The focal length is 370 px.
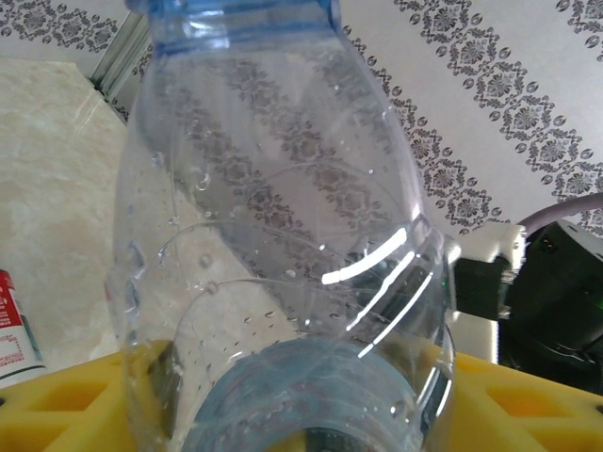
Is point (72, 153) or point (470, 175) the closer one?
point (72, 153)

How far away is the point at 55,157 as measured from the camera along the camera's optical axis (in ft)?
1.604

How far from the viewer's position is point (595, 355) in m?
0.198

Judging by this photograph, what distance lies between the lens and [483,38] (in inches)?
19.76

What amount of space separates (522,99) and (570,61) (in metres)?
0.066

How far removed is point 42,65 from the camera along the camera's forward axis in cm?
57.8

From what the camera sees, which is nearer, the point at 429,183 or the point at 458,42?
the point at 458,42

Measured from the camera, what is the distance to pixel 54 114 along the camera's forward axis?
0.535 m

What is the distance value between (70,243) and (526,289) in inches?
17.85

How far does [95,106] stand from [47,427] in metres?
0.671

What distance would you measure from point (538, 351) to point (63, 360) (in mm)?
392

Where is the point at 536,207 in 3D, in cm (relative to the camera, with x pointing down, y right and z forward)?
(-3.2, 35.5, 54.0)

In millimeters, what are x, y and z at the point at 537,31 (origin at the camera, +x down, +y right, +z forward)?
(-259, 318, 481)

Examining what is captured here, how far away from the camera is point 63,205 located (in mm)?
456

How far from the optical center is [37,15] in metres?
0.516

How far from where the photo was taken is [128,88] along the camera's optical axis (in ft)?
2.311

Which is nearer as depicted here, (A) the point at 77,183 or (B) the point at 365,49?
(A) the point at 77,183
